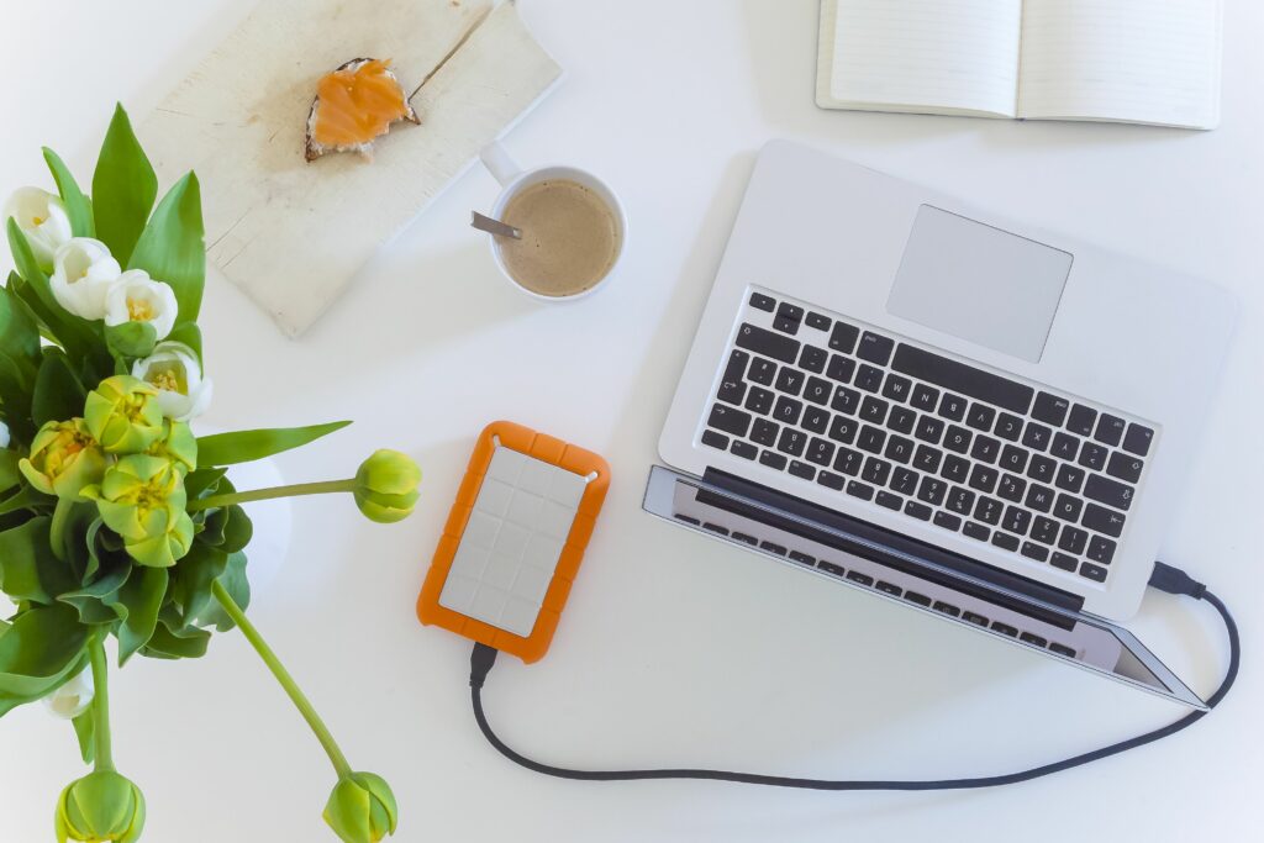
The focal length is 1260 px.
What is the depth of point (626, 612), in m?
0.817
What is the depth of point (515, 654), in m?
0.804
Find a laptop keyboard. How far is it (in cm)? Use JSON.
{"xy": [930, 436], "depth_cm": 78.6}
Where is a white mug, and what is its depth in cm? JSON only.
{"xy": [535, 177], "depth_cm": 78.3}
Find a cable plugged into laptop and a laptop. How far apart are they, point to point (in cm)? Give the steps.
Cable plugged into laptop: pixel (819, 784), depth ≈ 80.7 cm
Laptop: pixel (942, 409), depth ≈ 78.8 cm
Offset in the image plane ≈ 25.2 cm
Depth offset = 80.7 - 78.8 = 1.9 cm
Distance = sqrt(offset in the image plane^2 + depth offset^2) = sqrt(25.2^2 + 1.9^2) = 25.3 cm
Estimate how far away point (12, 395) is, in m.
0.595
